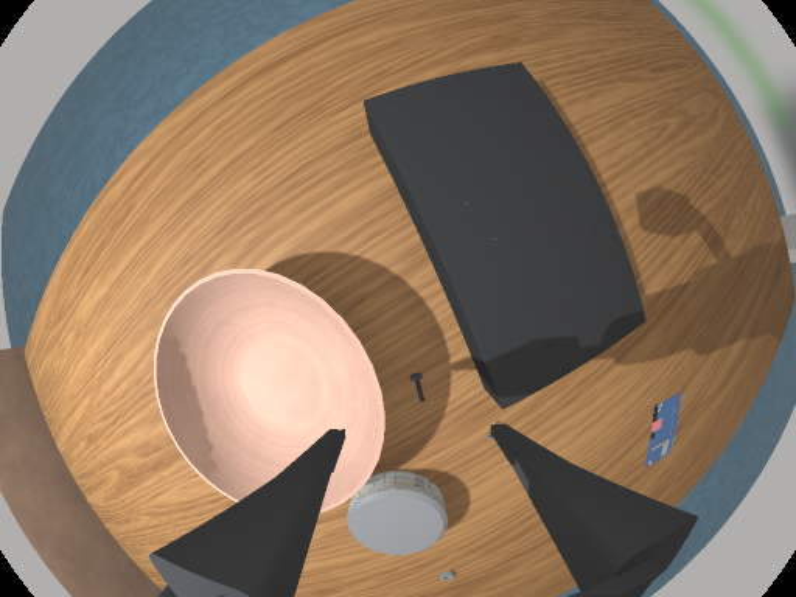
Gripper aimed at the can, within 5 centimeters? no
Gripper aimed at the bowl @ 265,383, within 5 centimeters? no
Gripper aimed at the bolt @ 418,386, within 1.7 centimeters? yes
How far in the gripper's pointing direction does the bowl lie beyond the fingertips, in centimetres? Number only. 8.9
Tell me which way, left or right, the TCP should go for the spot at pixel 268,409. left
